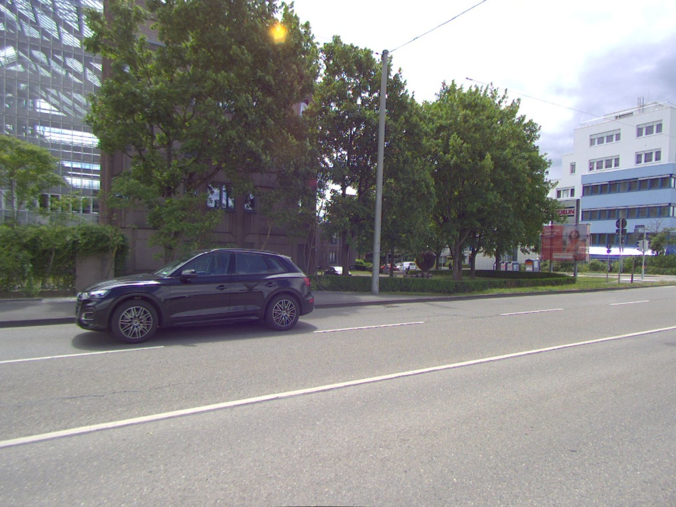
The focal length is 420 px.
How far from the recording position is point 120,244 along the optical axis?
49.7 feet

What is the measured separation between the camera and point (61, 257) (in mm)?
13538

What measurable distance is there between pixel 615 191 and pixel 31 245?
69861mm

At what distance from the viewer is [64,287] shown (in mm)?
14029

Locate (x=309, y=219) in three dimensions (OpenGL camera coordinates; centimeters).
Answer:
(-135, 157, -1968)

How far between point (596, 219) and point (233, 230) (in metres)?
58.6

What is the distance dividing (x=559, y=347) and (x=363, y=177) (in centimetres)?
1579

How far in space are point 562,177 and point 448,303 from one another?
6601cm

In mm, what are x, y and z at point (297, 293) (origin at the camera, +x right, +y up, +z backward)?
(-864, -825, -8800)

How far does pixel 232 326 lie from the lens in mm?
8599

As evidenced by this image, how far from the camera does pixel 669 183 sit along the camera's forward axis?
56982 mm

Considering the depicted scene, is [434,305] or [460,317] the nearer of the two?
[460,317]

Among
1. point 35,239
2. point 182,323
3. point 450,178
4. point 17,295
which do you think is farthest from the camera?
point 450,178

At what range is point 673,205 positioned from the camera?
2274 inches

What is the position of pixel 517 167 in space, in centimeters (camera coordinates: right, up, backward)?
(1057, 487, -2493)

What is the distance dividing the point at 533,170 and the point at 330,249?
33049 millimetres

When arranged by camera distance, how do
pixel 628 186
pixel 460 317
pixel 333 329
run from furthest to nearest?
pixel 628 186
pixel 460 317
pixel 333 329

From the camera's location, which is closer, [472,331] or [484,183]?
[472,331]

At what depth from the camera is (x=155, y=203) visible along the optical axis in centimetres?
1496

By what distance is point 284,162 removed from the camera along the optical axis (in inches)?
580

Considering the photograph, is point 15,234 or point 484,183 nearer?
point 15,234

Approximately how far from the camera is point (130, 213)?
23336 mm

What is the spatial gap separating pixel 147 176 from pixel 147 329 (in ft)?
28.2
